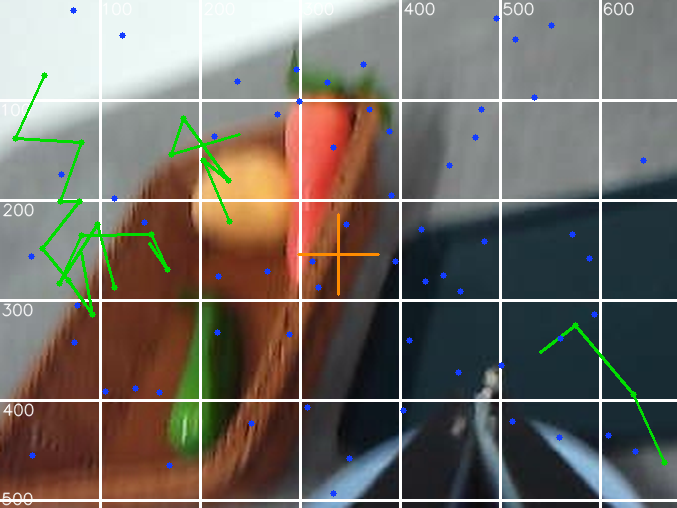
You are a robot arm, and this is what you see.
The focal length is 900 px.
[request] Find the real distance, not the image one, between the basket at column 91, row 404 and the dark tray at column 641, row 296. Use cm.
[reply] Approx. 31.7 cm
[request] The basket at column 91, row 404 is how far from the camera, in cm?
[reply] Approx. 54.4 cm
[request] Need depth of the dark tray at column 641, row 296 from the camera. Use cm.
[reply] Approx. 40.6 cm
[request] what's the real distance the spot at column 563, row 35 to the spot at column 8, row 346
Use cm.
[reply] Approx. 46.7 cm
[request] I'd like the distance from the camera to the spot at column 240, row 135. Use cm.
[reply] Approx. 61.0 cm
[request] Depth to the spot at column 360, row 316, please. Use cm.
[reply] Approx. 51.3 cm
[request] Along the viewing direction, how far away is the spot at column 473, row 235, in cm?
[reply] Approx. 50.3 cm
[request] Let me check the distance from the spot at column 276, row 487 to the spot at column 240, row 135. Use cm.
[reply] Approx. 24.9 cm
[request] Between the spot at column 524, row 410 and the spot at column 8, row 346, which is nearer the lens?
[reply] The spot at column 524, row 410
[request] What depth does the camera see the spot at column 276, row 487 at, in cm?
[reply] Approx. 45.5 cm
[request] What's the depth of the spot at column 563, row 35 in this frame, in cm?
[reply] Approx. 60.2 cm
